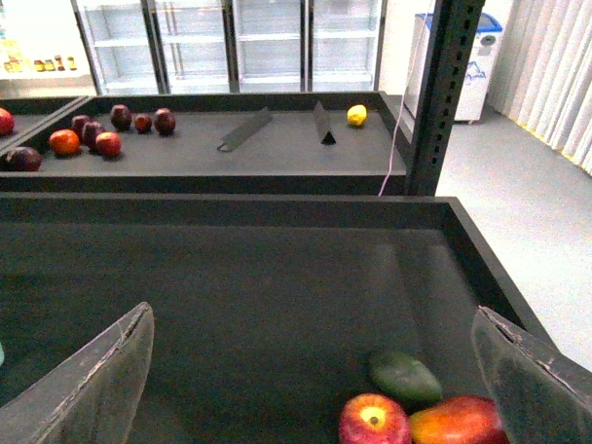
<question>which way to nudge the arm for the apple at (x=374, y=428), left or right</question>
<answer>right</answer>
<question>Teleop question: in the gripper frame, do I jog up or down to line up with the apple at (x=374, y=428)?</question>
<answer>down</answer>
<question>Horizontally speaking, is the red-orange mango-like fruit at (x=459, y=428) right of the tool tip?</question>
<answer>yes</answer>
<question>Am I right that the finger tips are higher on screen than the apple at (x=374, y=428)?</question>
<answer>yes</answer>
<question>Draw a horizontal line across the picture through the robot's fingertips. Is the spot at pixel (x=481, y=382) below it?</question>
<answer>yes</answer>
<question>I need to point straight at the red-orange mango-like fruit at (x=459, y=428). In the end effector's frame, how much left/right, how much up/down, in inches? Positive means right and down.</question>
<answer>(7.5, 13.2)</answer>
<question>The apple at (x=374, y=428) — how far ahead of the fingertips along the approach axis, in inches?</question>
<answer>7.0</answer>
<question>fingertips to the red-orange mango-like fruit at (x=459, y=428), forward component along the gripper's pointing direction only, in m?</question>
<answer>0.187</answer>
